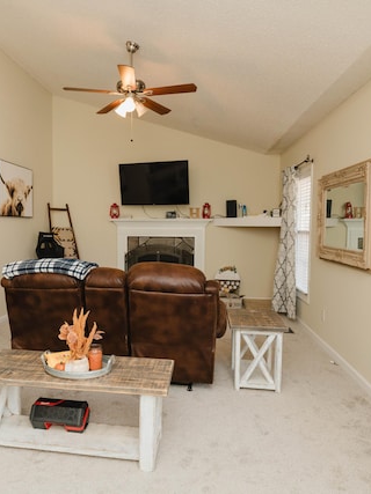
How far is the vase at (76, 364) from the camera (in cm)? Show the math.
Opposite edges: (64, 367), (88, 363)
Physical size ≈ 12.7 cm
Size in pixels = sqrt((88 - 64)^2 + (367 - 363)^2) = 24 px
Focal length ≈ 380 px
Depth = focal length * physical size / size in pixels = 380 * 12.7 / 24 = 201.1 cm
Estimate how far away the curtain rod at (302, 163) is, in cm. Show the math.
Opposite edges: (292, 168), (313, 158)
Physical size ≈ 26.3 cm
Size in pixels = sqrt((313 - 292)^2 + (168 - 158)^2) = 23 px
Depth = focal length * physical size / size in pixels = 380 * 26.3 / 23 = 434.5 cm
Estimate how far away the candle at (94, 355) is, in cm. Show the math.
Opposite edges: (95, 342), (95, 370)
Physical size ≈ 14.6 cm
Size in pixels = 370 - 342 = 28 px
Depth = focal length * physical size / size in pixels = 380 * 14.6 / 28 = 198.1 cm
